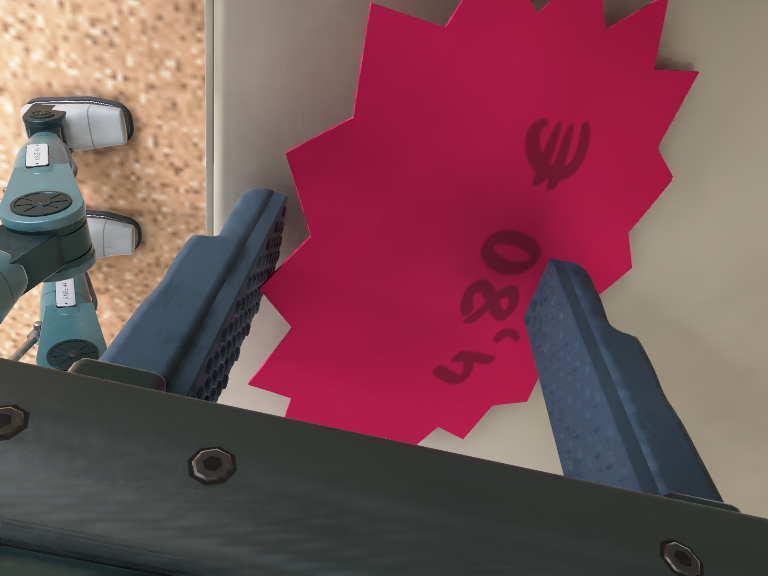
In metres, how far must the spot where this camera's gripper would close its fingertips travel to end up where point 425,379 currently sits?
0.041

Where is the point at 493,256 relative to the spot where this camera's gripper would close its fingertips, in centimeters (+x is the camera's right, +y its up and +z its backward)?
(2.2, 0.1, -0.2)

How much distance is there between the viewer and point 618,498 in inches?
2.65

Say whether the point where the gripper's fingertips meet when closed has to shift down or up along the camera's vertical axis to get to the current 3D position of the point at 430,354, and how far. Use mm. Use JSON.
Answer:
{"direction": "down", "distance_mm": 27}

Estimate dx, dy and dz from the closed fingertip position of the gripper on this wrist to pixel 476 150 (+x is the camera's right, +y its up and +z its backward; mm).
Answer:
(14, 23, 22)

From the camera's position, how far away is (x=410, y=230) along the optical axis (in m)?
0.136

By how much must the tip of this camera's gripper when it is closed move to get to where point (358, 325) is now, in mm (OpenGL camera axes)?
(-14, -17, 6)

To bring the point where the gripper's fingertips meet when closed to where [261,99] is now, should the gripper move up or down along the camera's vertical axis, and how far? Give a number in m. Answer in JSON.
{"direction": "up", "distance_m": 0.037}

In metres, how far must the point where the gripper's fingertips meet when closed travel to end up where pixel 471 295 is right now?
0.021

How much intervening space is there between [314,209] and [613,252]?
0.100 meters

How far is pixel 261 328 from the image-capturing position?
17.8 centimetres

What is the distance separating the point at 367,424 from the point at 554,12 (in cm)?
11.9

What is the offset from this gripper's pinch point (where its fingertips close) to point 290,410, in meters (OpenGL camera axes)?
(-0.032, -0.041, -0.003)

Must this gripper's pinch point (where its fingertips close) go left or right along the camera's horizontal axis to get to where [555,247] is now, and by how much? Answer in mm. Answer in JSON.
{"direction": "right", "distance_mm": 41}

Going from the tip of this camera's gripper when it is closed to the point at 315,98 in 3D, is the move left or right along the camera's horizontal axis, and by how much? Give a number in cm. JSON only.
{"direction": "left", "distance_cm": 2.4}

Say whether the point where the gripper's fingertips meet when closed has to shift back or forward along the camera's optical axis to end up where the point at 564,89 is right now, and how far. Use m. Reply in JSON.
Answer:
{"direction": "back", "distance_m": 0.021}

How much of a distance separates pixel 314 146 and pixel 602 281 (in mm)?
109

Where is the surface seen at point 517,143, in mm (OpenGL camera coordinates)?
(31, 34, -135)

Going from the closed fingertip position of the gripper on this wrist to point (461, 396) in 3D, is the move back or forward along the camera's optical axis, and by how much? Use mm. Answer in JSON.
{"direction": "forward", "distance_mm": 36}

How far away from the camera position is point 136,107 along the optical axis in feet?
3.899
